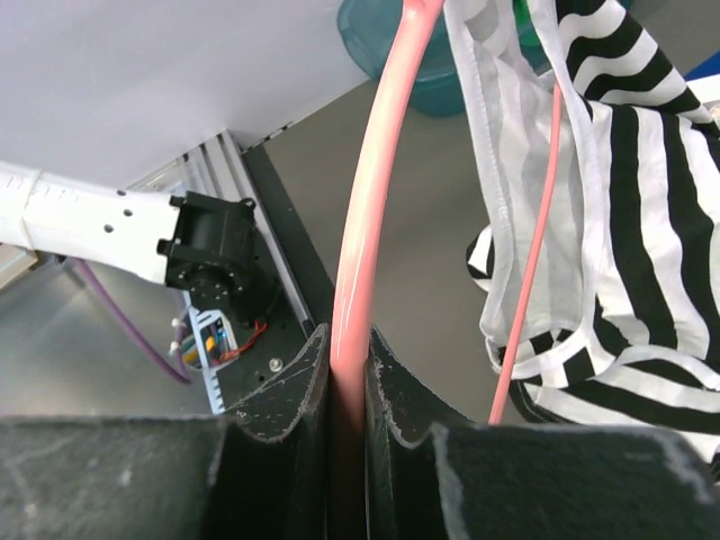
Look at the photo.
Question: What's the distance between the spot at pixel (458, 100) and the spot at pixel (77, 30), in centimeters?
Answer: I get 44.7 cm.

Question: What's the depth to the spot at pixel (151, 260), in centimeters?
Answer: Approximately 35.3 cm.

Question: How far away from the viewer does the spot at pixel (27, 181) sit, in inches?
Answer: The depth is 12.9 in.

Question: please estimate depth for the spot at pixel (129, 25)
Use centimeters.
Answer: Maybe 51.9 cm.

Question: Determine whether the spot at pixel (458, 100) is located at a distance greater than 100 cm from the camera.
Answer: no

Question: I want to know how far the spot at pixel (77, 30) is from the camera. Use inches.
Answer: 19.8 in, roughly.

